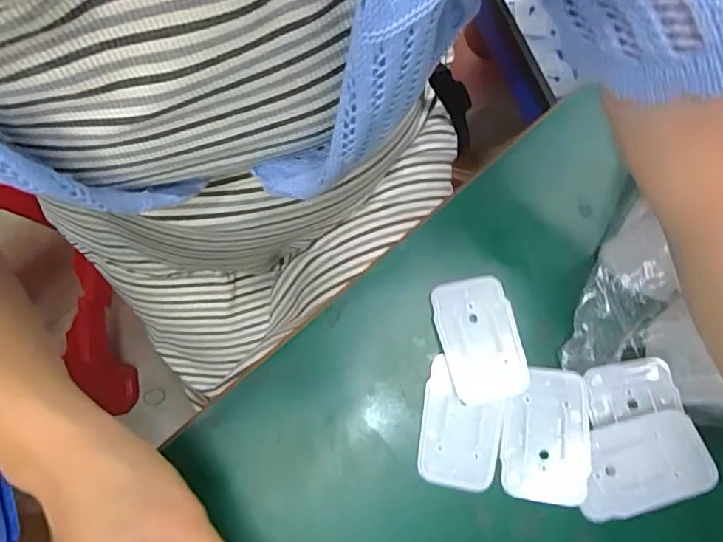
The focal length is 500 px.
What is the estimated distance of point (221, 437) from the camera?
276 mm

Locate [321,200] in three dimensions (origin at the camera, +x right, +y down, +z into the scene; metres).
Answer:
(-0.028, -0.050, 0.358)

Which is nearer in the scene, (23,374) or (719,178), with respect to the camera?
(719,178)

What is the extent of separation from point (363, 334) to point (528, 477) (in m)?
0.120

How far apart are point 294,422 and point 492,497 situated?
118 millimetres

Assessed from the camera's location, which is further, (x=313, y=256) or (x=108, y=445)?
(x=313, y=256)

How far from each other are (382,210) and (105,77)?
245mm

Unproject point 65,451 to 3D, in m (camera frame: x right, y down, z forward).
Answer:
(-0.126, 0.077, 0.212)

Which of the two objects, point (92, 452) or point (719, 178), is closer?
point (719, 178)

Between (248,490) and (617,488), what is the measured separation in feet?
0.652

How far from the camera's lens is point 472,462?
275 mm

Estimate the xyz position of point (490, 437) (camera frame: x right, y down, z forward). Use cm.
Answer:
(7.2, 9.3, 27.7)

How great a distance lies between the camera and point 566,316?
0.985 ft

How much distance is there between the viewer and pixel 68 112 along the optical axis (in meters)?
0.200

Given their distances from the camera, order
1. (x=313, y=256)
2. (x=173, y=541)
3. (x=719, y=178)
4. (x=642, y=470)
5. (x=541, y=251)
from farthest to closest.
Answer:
1. (x=313, y=256)
2. (x=541, y=251)
3. (x=642, y=470)
4. (x=173, y=541)
5. (x=719, y=178)

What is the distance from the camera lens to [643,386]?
27.0 centimetres

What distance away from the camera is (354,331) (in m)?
0.296

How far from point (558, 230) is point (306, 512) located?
227mm

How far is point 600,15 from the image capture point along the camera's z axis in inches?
6.77

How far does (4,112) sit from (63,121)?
0.020 meters

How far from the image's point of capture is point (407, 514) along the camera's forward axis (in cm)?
27.0

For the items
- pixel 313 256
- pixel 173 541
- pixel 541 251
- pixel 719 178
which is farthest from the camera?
pixel 313 256

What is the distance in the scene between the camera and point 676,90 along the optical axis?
16.8cm
